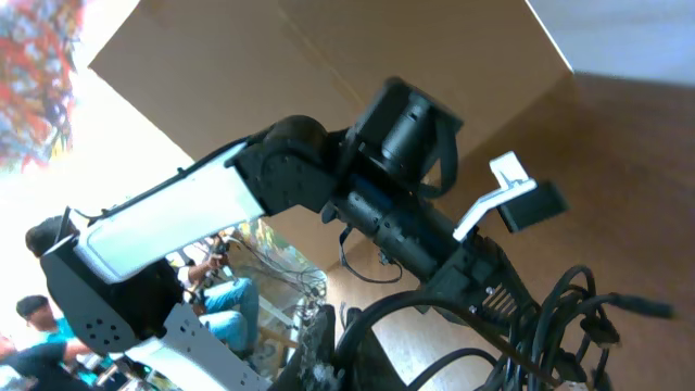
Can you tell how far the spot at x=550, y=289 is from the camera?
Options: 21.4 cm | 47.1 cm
47.1 cm
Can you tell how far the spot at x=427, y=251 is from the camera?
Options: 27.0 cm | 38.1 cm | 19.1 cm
27.0 cm
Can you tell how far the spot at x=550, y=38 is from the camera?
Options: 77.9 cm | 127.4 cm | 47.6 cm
77.9 cm
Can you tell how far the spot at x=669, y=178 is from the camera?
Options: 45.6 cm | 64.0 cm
45.6 cm
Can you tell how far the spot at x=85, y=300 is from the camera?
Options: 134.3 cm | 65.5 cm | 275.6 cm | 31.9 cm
31.9 cm
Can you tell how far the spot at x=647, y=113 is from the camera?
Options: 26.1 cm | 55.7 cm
55.7 cm
